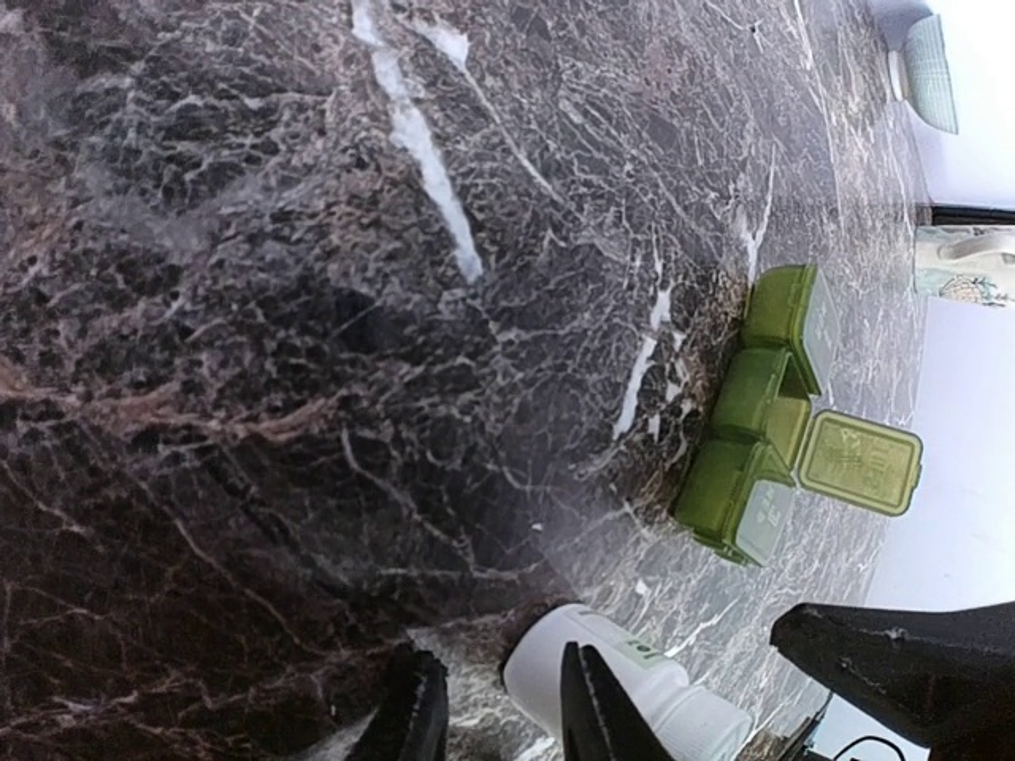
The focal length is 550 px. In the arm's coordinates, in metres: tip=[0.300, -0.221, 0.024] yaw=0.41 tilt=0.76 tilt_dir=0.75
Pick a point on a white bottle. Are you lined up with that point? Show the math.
White bottle: at (700, 728)
Spot straight below the gripper: (464, 641)
Error right in the picture ≈ 0.018 m
Error up in the picture ≈ -0.008 m
Picture right, in the arm's axes = (cos(yaw), sin(yaw)) = (cos(0.41), sin(0.41)) = (0.917, 0.399)
Picture up, in the arm's axes = (-sin(yaw), cos(yaw)) = (-0.399, 0.917)
Move = error right × picture right + error up × picture up = 0.018 × (0.917, 0.399) + (-0.008) × (-0.399, 0.917) = (0.020, 0.000) m
Target = tip + move = (0.300, -0.221) + (0.020, 0.000) = (0.320, -0.221) m
Distance to move = √(0.020² + 0.000²) = 0.02000 m
Lined up (within 0.02 m)? 0.02000 ≥ 0.02, so no
